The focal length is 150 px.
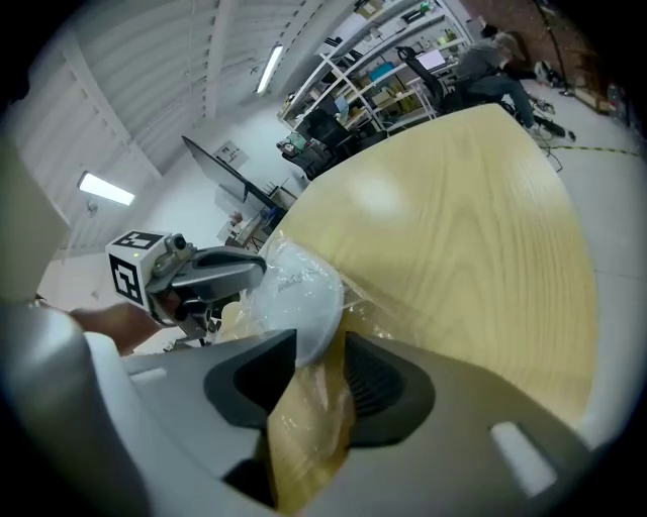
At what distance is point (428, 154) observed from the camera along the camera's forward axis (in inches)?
6.57

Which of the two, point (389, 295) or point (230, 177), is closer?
point (389, 295)

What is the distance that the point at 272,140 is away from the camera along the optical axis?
286.4cm

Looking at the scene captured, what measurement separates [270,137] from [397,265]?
13.138ft

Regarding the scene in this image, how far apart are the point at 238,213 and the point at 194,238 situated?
1279 millimetres

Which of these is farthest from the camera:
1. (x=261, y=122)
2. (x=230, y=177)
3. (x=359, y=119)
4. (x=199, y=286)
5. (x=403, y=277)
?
(x=261, y=122)

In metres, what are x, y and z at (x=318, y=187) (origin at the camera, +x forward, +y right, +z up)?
(0.449, -0.010, 0.215)

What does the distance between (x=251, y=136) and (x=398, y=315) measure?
3.93 metres

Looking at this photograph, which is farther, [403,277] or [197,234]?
[197,234]

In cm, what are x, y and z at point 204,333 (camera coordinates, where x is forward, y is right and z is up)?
(16.7, -16.3, -10.7)

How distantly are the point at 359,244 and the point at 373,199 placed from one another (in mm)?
81

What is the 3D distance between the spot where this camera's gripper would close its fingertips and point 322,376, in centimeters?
4.7

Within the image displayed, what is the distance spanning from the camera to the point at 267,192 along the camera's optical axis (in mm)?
2915

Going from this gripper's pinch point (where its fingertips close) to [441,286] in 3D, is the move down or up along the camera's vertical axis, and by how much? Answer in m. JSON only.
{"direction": "up", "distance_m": 0.033}

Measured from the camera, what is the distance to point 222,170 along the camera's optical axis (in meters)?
1.06

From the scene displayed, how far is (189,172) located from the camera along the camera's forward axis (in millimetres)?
2165

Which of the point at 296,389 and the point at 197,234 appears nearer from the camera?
the point at 296,389

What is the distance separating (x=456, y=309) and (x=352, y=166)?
39.2 cm

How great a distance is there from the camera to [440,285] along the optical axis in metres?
0.09

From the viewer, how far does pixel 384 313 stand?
0.342ft

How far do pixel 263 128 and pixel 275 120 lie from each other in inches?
16.87

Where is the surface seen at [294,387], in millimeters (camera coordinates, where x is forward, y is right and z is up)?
(118, -26, -124)

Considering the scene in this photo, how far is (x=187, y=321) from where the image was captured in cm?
14.8

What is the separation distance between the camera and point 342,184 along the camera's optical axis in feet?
1.06

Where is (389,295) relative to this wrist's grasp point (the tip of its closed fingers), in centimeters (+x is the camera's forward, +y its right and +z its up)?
(0.3, 5.9, 2.3)

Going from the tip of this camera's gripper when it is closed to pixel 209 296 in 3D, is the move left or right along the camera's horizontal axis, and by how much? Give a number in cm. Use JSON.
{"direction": "left", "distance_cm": 11.6}

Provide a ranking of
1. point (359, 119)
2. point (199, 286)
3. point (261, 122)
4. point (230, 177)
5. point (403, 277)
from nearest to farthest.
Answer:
point (403, 277) < point (199, 286) < point (230, 177) < point (359, 119) < point (261, 122)
